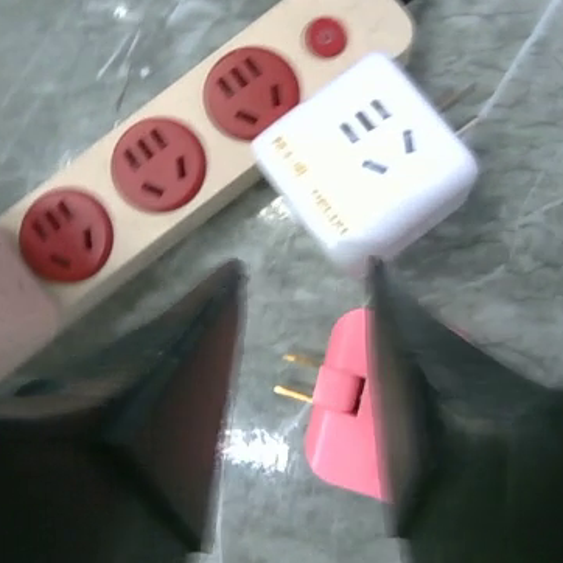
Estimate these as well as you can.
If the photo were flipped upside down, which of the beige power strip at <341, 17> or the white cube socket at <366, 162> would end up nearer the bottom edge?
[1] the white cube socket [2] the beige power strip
2
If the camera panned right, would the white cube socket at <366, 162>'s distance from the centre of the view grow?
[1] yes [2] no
2
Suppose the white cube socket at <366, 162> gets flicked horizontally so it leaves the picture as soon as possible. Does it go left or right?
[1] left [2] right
2
